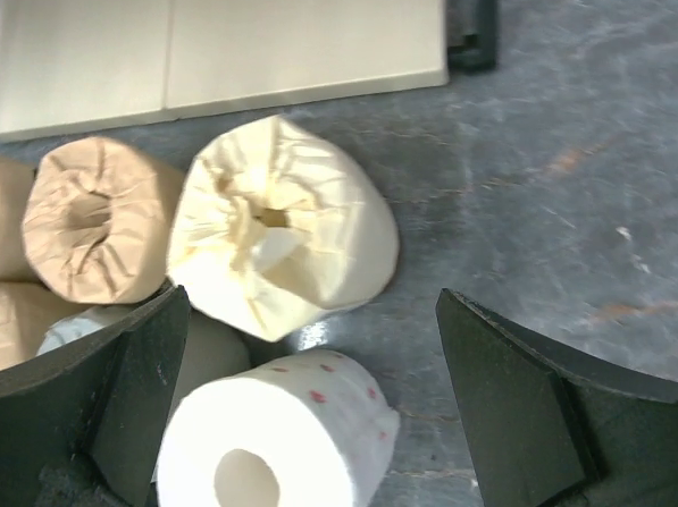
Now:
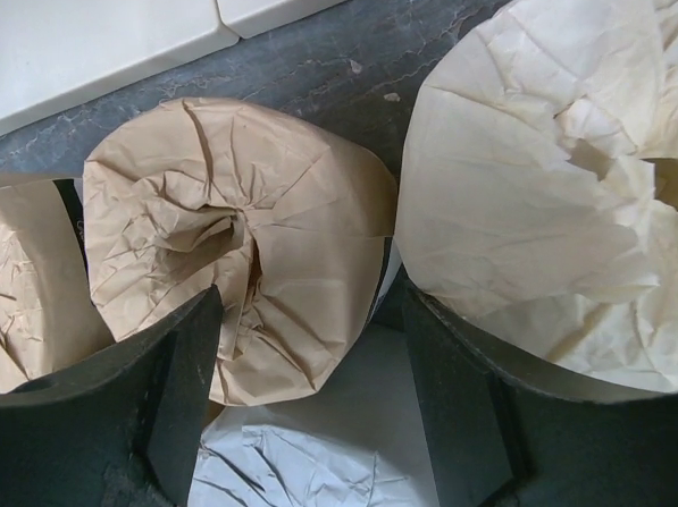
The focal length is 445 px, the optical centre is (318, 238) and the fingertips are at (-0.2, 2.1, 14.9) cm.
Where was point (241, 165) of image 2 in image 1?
[115, 174]
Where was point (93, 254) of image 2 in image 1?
[30, 204]
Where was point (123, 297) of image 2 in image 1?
[36, 230]
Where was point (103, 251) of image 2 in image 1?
[36, 203]
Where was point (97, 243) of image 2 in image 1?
[34, 198]
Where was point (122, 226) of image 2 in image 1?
[49, 192]
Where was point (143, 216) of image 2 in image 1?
[62, 189]
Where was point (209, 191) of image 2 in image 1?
[97, 184]
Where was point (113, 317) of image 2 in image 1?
[27, 240]
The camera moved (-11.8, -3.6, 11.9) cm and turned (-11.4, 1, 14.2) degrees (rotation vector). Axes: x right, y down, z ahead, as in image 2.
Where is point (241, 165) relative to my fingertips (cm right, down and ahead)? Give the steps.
Match in image 1: (115, 174)
Lens distortion: small
Without the rotation = (115, 174) rotated by (11.4, -1, -14.2) degrees = (76, 136)
Shift in x = 76 - 241 = -165 px
Pixels from centre = 76 - 318 = -242 px
Depth = (focal length × move right - pixels from centre × move ahead) / shift = (445 × (-11.8) - (-242) × 11.9) / (-165) = (-5251 - (-2879.8)) / (-165) = -2371.2 / (-165) = 14.4 cm
Right of the camera = (x - centre x) × depth / focal length = (241 - 318) × 14.4 / 445 = -2.5 cm
Down from the camera = (y - centre y) × depth / focal length = (165 - 238) × 14.4 / 445 = -2.4 cm
From the fingertips = (right, down, depth) - fingertips = (-2.5, -2.4, 14.4) - (-0.2, 2.1, 14.9) = (-2.3, -4.5, -0.5) cm
Between the fingers? no
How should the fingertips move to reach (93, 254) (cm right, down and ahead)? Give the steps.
Match in image 1: (30, 204)
Lens distortion: too large to triangulate
Depth by eye ≈ 15.7 cm
Right of the camera = (x - centre x) × depth / focal length = (93 - 318) × 15.7 / 445 = -7.9 cm
Down from the camera = (y - centre y) × depth / focal length = (254 - 238) × 15.7 / 445 = 0.6 cm
From the fingertips = (right, down, depth) - fingertips = (-7.9, 0.6, 15.7) - (-0.2, 2.1, 14.9) = (-7.7, -1.5, 0.8) cm
Between the fingers? no
